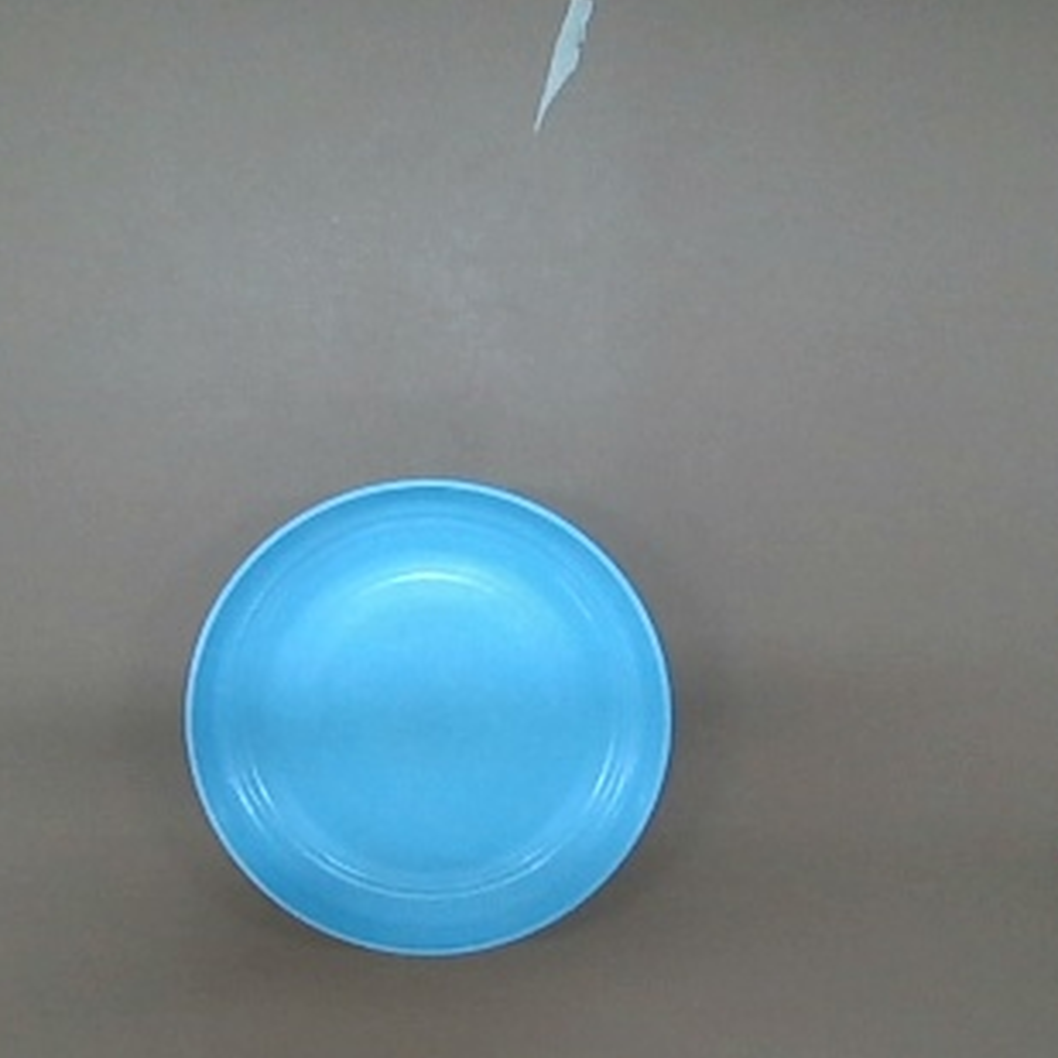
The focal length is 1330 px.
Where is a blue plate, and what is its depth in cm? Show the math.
Pixel: (433, 720)
Endpoints: (186, 719), (672, 719)
Size in the image = 672 - 186 = 486 px
True size ~ 19.8 cm
Depth = focal length * true size / size in the image = 1330 * 19.8 / 486 = 54.2 cm
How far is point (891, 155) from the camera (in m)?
0.533
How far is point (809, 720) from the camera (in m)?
0.571
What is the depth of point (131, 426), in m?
0.542
